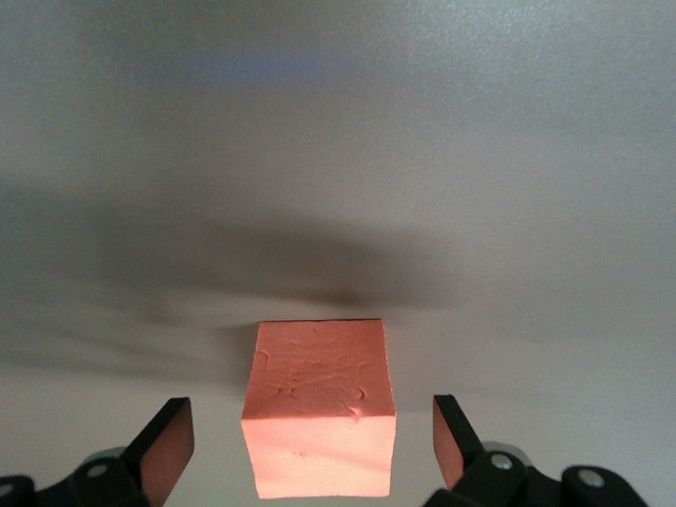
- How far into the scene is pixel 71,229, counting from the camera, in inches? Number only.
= 7.1
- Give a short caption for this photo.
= Salmon-coloured block between gripper fingers
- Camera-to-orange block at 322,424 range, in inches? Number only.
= 6.4
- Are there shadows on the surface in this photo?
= Yes, there are dark shadows on the surface.
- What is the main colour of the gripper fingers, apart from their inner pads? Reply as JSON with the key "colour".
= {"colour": "black"}
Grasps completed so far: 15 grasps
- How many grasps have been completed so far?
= 15 grasps have been completed so far.
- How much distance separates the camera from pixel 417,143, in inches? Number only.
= 6.3
